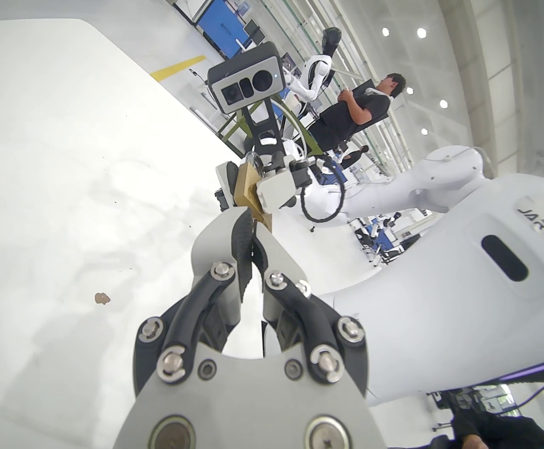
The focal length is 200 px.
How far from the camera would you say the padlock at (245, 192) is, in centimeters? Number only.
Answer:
12.0
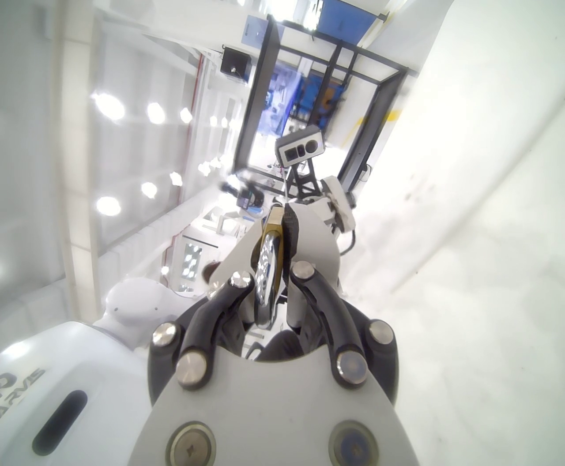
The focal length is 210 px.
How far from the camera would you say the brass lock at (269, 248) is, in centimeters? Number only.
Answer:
10.3
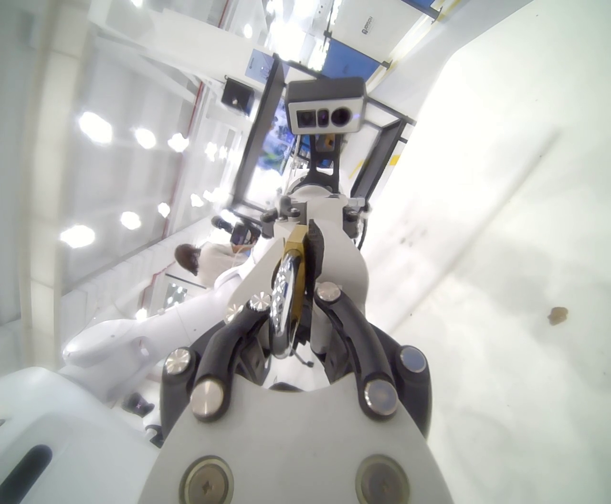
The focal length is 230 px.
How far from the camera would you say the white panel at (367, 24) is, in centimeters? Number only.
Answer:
319.1
